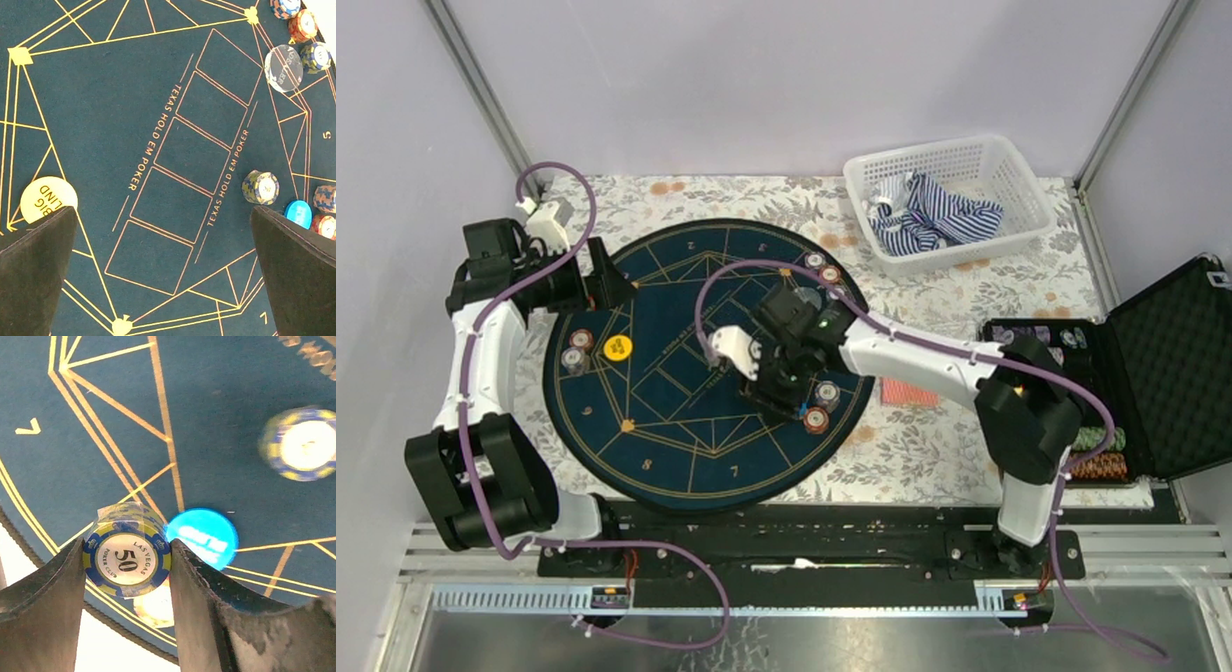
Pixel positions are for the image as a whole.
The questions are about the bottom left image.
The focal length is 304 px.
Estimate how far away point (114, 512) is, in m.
0.14
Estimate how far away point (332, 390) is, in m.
0.18
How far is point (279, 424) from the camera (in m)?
0.17
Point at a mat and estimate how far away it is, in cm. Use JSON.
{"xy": [249, 378], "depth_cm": 18.2}
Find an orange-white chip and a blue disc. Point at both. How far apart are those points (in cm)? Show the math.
Orange-white chip: pixel (152, 608), depth ≈ 21.9 cm
Blue disc: pixel (201, 537), depth ≈ 21.0 cm
Gap across the image ≈ 6.1 cm
Depth gap = 21.9 - 21.0 = 0.9 cm
Total distance = √(gap across the image² + depth gap²) = √(6.1² + 0.9²) = 6.2 cm
